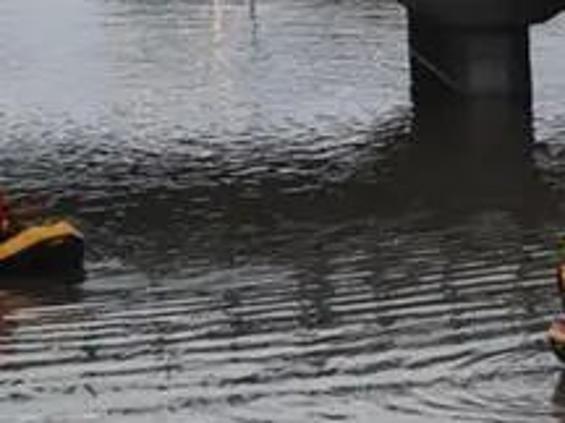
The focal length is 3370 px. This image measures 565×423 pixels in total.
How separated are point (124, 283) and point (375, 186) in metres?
8.47

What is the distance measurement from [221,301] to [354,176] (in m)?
11.0

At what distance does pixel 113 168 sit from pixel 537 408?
20586 millimetres

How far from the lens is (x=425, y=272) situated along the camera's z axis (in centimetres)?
3928

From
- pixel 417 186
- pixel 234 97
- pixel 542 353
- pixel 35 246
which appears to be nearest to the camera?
pixel 542 353

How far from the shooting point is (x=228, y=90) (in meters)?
62.5

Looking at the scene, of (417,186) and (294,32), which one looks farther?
(294,32)

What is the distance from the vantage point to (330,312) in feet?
120

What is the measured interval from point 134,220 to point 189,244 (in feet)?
8.13

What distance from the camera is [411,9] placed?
56.0m

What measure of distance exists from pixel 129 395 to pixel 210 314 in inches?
193

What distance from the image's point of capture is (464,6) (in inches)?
2172

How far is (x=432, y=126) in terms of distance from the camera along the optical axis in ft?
177

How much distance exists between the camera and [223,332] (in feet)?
117

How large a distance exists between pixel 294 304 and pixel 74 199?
10.5 metres

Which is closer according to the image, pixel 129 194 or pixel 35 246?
pixel 35 246

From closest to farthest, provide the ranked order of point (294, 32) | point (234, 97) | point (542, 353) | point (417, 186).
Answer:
point (542, 353) < point (417, 186) < point (234, 97) < point (294, 32)

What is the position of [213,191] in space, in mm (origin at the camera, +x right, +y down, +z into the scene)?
(-974, -276, 47456)

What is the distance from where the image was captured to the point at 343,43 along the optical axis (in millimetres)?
72241

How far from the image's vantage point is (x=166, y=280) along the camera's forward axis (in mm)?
39610

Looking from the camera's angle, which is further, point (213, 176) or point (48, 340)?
point (213, 176)

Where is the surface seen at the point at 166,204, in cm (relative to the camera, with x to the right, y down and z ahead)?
(-160, -9, 4632)

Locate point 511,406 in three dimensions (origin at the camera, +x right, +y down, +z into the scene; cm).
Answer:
(210, 179, 3091)
